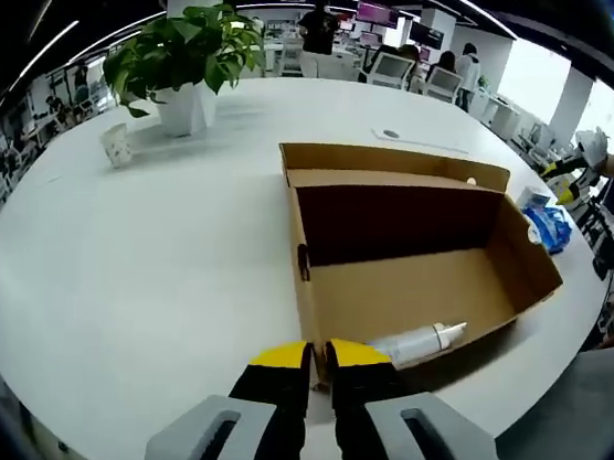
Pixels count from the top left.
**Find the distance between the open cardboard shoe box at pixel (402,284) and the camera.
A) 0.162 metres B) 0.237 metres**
B) 0.237 metres

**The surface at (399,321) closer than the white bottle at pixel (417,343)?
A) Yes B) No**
B) No

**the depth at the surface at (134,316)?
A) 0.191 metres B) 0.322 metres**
A) 0.191 metres

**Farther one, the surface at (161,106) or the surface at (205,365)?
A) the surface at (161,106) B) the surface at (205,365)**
A) the surface at (161,106)

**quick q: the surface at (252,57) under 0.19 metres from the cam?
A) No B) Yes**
A) No

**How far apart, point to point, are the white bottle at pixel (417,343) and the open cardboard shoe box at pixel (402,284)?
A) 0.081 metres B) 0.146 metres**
A) 0.081 metres

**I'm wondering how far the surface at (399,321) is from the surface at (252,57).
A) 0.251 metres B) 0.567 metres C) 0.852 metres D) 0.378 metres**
B) 0.567 metres

